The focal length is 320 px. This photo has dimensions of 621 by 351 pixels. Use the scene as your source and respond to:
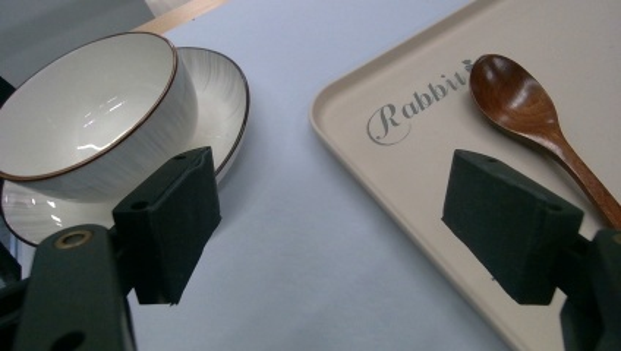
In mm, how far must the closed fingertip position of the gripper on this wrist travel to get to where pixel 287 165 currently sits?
111

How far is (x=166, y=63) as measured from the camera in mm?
206

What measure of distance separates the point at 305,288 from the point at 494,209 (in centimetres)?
11.0

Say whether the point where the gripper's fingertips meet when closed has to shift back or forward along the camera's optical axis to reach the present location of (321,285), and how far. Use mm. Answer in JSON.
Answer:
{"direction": "forward", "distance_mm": 59}

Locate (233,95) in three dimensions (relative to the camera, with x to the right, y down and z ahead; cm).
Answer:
(-5.8, -6.0, 24.0)

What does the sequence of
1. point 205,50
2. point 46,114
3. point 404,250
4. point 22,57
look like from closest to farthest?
point 404,250
point 46,114
point 205,50
point 22,57

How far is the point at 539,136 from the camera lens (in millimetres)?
180

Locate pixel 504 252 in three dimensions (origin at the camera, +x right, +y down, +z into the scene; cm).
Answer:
(5.0, 2.0, 8.1)

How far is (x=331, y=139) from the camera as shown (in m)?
0.218

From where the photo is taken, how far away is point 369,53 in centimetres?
27.0

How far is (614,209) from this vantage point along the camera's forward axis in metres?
0.152

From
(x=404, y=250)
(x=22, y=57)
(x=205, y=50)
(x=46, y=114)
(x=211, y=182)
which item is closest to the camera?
(x=211, y=182)

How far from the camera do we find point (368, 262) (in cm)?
16.9

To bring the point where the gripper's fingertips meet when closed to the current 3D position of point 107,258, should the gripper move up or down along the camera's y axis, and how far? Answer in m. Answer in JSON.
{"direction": "down", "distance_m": 0.021}

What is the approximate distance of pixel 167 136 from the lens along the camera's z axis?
0.173 metres

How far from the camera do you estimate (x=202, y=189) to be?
0.095m

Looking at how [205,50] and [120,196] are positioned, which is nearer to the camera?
[120,196]

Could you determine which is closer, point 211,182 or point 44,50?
point 211,182

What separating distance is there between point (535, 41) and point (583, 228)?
0.152 metres

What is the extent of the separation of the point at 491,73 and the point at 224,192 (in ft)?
0.620

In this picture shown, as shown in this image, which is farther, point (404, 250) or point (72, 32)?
point (72, 32)

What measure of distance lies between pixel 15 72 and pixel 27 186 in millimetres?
1681

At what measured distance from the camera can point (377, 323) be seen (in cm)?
15.2

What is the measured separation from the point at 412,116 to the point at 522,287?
15.7cm

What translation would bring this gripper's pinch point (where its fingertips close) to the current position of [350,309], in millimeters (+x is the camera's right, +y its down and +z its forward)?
(15, 71, 50)

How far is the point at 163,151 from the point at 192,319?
9.2cm

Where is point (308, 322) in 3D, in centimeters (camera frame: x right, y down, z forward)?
(-0.1, 7.3, 15.8)
